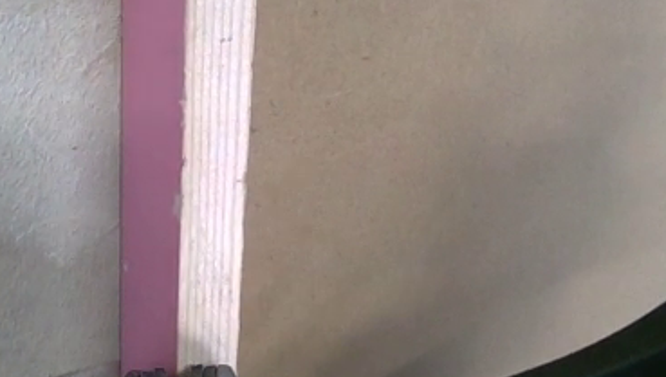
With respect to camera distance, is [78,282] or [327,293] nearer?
[78,282]

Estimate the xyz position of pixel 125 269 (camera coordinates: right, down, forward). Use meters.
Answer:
(-0.041, 0.016, 0.149)

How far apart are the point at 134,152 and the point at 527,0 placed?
129mm

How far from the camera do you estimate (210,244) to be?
5.55 inches

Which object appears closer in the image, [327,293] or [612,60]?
[327,293]

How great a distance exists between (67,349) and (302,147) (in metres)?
0.067

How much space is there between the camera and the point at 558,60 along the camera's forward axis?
0.244 meters

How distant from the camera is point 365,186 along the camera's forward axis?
0.192 m

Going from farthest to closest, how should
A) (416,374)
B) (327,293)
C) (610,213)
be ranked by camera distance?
(610,213) → (416,374) → (327,293)

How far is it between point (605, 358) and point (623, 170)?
134 millimetres

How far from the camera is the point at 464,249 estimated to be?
230 millimetres

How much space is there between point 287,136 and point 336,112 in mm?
15

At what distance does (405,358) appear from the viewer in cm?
22.1

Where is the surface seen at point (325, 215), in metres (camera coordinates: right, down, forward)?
(-0.002, 0.007, 0.184)

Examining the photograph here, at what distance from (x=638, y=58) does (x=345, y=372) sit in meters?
0.155

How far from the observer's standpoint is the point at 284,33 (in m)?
0.163

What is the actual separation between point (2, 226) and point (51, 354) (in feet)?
0.094

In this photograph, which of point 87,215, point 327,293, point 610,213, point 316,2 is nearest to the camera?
point 87,215

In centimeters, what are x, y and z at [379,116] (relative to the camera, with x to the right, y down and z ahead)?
(1.0, -1.7, 19.2)

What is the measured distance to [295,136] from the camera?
171mm

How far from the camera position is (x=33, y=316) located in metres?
0.138

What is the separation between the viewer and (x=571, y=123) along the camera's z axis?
25.9 centimetres

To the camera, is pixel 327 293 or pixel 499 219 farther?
pixel 499 219
